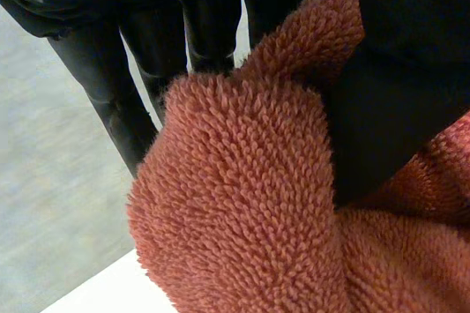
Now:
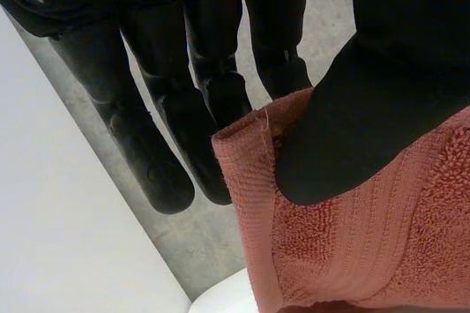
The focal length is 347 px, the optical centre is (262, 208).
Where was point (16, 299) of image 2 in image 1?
out of view
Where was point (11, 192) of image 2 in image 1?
out of view
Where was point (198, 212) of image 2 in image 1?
out of view
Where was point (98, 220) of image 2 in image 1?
out of view
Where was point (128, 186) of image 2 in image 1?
out of view
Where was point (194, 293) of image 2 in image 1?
out of view
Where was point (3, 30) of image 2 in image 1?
out of view
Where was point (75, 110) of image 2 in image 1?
out of view
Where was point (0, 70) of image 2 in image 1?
out of view
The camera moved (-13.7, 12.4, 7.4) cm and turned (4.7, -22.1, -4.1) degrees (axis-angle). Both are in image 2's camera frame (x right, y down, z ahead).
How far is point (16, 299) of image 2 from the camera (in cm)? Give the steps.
Match in image 1: out of view, so can't triangulate
Depth: about 32.0 cm
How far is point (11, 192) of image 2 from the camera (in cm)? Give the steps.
Match in image 1: out of view, so can't triangulate
Depth: about 38.7 cm
